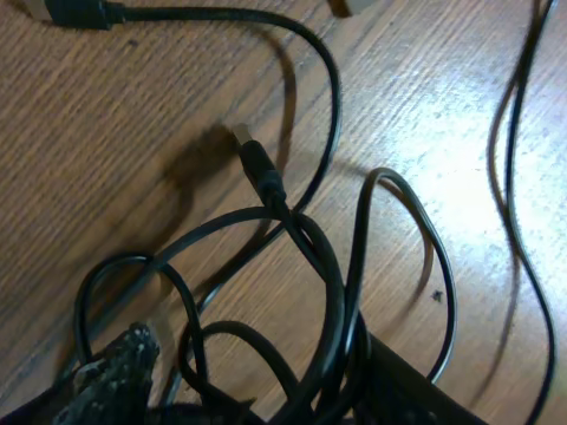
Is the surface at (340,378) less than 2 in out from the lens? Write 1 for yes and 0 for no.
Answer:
0
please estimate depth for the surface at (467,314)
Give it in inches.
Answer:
roughly 7.2 in
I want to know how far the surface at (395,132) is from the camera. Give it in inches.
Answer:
roughly 6.0 in
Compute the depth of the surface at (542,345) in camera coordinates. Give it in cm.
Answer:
roughly 20.2 cm
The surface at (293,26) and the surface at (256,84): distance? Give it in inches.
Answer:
roughly 0.9 in
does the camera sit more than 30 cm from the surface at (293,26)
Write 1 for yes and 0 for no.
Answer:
0
